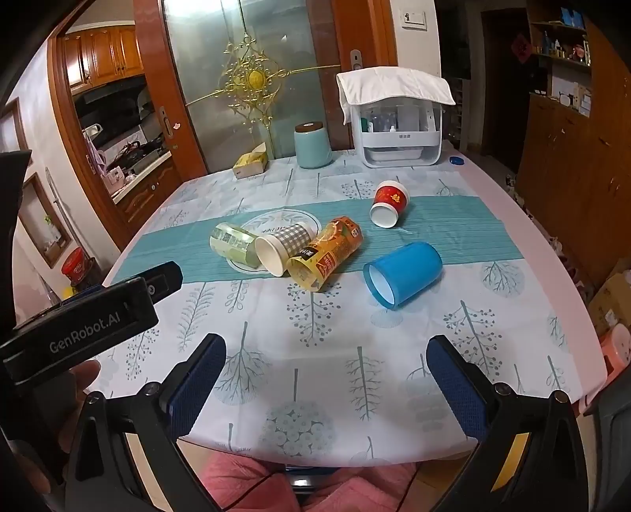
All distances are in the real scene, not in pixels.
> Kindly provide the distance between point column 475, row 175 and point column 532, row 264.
Around 0.386 meters
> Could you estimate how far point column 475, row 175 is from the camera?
Around 0.597 meters
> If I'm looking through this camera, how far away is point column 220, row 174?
Around 0.843 meters
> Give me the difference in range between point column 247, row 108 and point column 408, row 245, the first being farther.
Around 0.386 meters
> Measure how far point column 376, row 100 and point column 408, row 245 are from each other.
Around 0.411 meters
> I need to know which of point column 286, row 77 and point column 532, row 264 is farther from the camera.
Point column 286, row 77
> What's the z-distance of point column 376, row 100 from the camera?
Around 0.484 meters
